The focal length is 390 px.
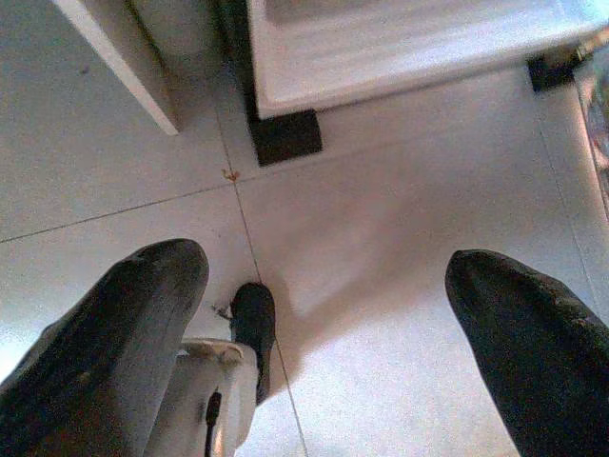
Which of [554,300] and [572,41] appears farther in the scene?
[572,41]

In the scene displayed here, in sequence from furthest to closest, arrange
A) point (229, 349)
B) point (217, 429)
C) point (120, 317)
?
point (229, 349) > point (217, 429) > point (120, 317)

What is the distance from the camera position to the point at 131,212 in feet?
2.076

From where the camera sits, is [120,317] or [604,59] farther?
[604,59]

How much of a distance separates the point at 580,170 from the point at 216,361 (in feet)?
2.440

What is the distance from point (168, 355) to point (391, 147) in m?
0.636

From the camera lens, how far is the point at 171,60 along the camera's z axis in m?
0.607

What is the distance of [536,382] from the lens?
0.069m

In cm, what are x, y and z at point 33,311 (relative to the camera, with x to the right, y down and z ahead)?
(-42.9, 13.8, 60.9)

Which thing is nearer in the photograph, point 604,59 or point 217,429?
point 217,429

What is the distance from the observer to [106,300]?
0.067 metres

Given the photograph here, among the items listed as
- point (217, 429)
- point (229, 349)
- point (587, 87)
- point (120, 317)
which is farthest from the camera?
point (587, 87)

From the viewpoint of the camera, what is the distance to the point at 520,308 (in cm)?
7.3

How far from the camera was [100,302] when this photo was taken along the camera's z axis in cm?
6.7

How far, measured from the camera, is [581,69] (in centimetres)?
69.3

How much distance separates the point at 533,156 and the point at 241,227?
545 mm

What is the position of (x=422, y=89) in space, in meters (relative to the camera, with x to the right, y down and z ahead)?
(0.215, -0.244, 0.687)

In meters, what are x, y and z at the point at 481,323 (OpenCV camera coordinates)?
(0.040, 0.022, 0.086)

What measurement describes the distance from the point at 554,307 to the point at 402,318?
608mm

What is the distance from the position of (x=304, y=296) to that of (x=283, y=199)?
0.544 ft

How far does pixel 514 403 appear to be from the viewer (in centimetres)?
7.6

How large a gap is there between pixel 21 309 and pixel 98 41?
1.527 feet

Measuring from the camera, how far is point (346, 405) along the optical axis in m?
0.628
